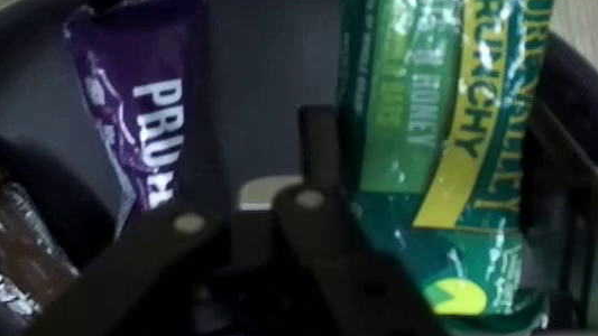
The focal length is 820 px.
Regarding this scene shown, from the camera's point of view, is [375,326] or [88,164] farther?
[88,164]

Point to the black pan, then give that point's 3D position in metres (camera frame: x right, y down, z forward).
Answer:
[267,55], at (-0.011, -0.039, 0.279)

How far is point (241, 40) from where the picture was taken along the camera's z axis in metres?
0.275

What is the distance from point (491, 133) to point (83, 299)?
0.081 m

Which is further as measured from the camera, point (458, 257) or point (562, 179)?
point (458, 257)

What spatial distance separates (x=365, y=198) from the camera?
0.515 feet

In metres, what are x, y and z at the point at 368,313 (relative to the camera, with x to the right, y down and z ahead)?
(0.008, 0.016, 0.094)

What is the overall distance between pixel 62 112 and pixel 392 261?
203mm

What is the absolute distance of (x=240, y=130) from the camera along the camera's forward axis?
0.295 m

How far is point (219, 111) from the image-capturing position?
28.9 cm

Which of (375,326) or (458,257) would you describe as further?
(458,257)

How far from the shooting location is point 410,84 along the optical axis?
0.484 ft

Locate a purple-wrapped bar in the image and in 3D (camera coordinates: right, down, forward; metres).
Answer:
(144, 89), at (-0.048, -0.025, 0.252)

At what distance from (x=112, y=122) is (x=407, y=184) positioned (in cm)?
12.7

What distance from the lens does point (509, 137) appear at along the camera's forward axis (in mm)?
152

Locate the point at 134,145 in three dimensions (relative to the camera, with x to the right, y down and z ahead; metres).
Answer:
(-0.052, -0.007, 0.255)

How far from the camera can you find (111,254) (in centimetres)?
11.3

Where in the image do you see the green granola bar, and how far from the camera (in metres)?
(458, 10), 0.142 metres

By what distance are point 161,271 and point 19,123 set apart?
19.2cm

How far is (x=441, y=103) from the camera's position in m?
0.149
